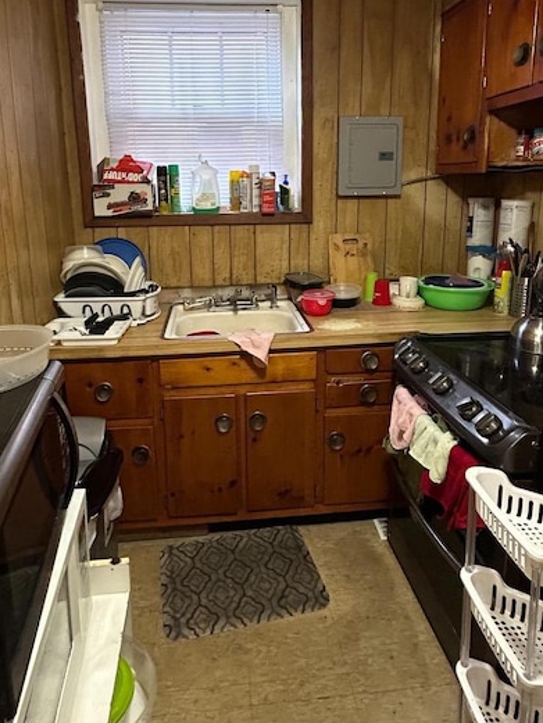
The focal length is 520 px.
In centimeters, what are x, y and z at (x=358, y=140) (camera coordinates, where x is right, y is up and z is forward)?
(43, 107, 239)

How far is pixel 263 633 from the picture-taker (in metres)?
1.89

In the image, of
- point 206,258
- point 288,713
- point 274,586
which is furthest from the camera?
point 206,258

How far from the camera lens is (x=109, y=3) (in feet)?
6.99

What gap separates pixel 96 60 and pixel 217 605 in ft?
7.61

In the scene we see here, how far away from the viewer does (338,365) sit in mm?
2069

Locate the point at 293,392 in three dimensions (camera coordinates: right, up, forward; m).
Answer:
(0.08, -0.10, 2.08)

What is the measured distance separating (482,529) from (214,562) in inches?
42.3

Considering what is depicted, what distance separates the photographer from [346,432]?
218 centimetres

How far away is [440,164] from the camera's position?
238cm

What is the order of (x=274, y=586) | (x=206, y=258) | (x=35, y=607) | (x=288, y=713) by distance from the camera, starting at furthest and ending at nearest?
1. (x=206, y=258)
2. (x=274, y=586)
3. (x=288, y=713)
4. (x=35, y=607)

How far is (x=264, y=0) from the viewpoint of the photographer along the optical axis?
2.20 meters

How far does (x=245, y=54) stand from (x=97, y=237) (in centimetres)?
114

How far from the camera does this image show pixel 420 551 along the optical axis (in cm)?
194

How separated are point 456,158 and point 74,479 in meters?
2.01

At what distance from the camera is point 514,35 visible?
169 centimetres

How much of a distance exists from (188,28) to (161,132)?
50 cm

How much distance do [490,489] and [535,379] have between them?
546 millimetres

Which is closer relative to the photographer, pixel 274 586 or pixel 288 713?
pixel 288 713

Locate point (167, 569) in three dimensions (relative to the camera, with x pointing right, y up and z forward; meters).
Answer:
(-0.40, -0.76, 2.14)

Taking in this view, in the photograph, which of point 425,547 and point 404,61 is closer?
point 425,547

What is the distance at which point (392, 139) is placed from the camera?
241cm

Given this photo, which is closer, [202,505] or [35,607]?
[35,607]
